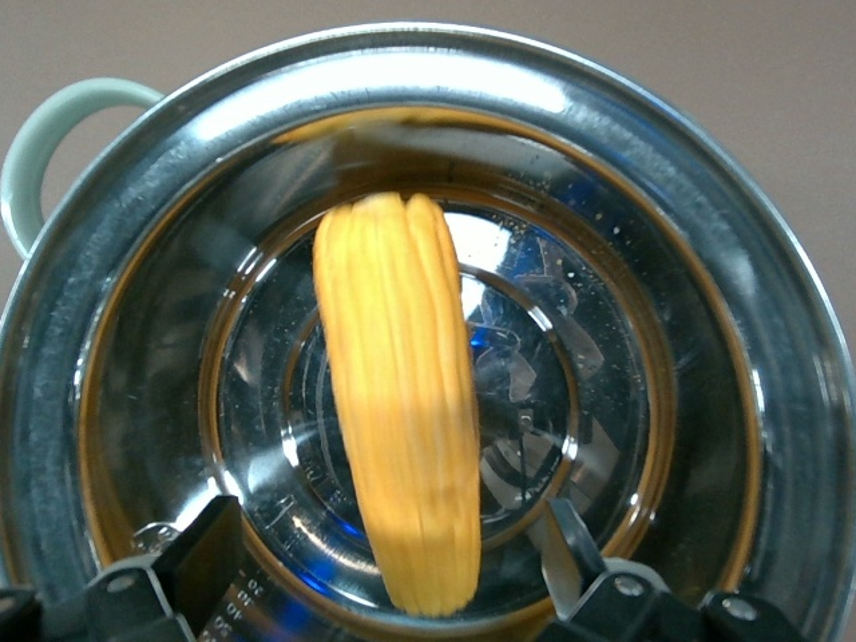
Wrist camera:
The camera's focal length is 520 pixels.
Are my finger tips less than 0.042 meters off from the corn at (384, 264)?
Answer:
nope
